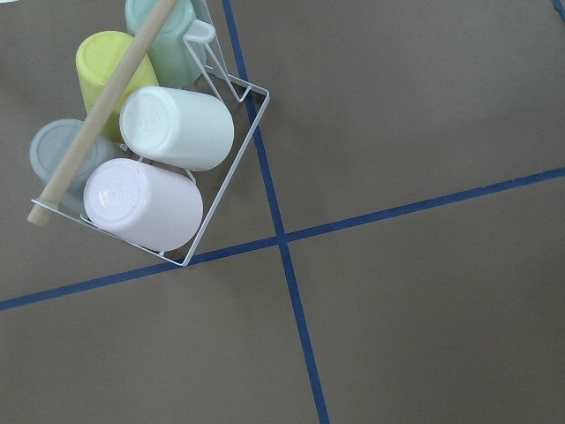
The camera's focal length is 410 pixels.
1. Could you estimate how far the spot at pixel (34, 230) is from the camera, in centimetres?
47.4 cm
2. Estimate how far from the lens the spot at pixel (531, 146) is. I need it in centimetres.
46.9 cm
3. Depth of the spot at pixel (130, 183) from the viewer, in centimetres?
30.8 cm
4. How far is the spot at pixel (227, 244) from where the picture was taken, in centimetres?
46.2 cm
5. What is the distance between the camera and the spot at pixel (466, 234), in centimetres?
45.2 cm
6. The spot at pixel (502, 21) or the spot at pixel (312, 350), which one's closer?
the spot at pixel (312, 350)
